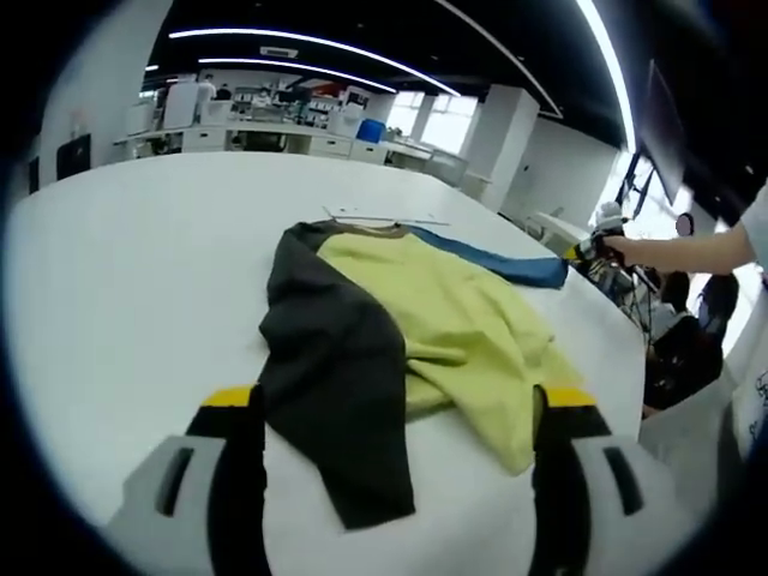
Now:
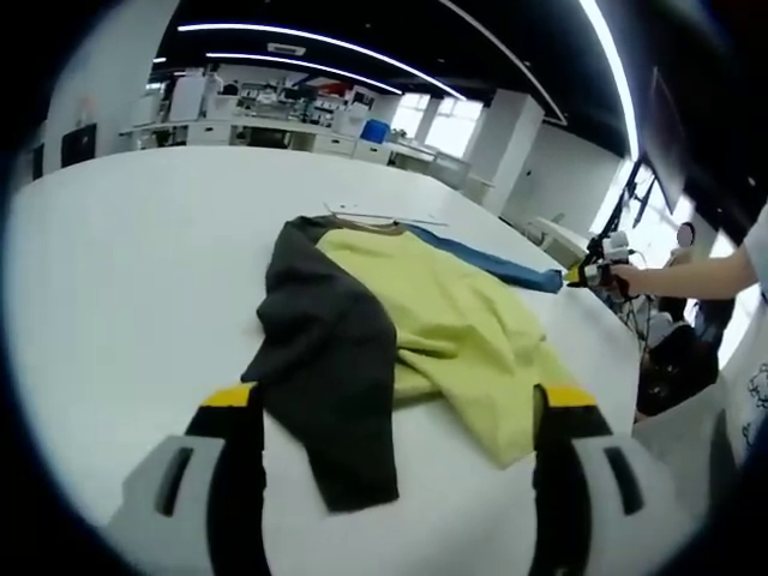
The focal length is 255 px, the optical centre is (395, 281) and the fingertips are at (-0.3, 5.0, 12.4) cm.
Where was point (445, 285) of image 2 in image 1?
[450, 288]
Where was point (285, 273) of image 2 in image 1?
[286, 284]
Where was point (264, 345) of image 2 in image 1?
[269, 361]
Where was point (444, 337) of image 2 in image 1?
[453, 344]
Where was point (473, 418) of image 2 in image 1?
[486, 427]
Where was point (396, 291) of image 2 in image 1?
[402, 297]
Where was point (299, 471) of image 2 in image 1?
[313, 490]
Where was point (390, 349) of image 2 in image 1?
[400, 360]
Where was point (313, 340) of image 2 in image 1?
[320, 355]
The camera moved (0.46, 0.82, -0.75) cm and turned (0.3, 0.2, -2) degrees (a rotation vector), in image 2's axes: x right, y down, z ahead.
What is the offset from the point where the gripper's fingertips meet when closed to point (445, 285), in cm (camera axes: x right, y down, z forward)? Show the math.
In image 1: (450, 288)
Lens distortion: small
Without the rotation = (450, 288) rotated by (-0.3, -0.2, 2) degrees = (449, 291)
Shift in y = 291 - 285 = 6 px, too small to triangulate
Depth: about 33.4 cm
Right of the camera: about 6.7 cm
Down from the camera: about 0.4 cm
Offset = (right, down, depth) - fingertips = (6.7, 0.4, 33.4) - (-0.3, 5.0, 12.4) = (7.0, -4.6, 21.0) cm
Would the fingertips close on that exact spot? no
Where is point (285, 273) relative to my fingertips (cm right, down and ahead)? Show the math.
In image 1: (286, 284)
Lens distortion: small
Without the rotation = (286, 284) rotated by (-0.3, -0.2, 2) degrees = (285, 282)
Shift in y = 282 - 273 = 9 px, too small to triangulate
Depth: about 20.7 cm
Right of the camera: about -9.6 cm
Down from the camera: about -0.8 cm
Offset = (right, down, depth) - fingertips = (-9.6, -0.8, 20.7) - (-0.3, 5.0, 12.4) = (-9.3, -5.8, 8.3) cm
Would the fingertips close on that exact spot? no
